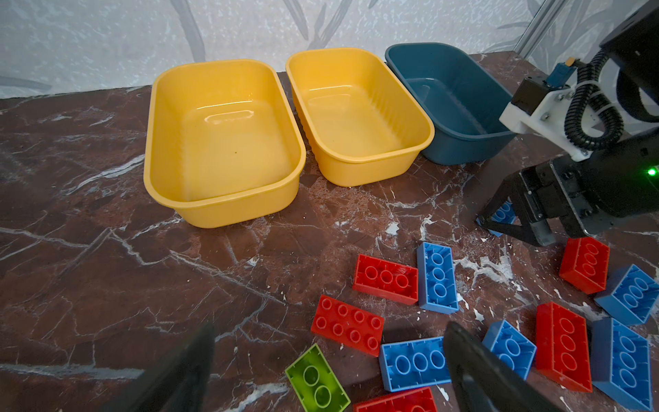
If the photo is rotated 180 degrees, on which side of the blue brick near (438, 295) does the green brick near (321, 393) appear, right or left? Right.
If the arm picks up the green brick near (321, 393) and sets it down on the blue brick near (438, 295), is its sideways motion in the image leftward? No.
If the gripper was sweeping rightward in the camera view to line up with the red lego near (561, 336) and stopped now, which describes its error, stopped short or overshot? Stopped short.
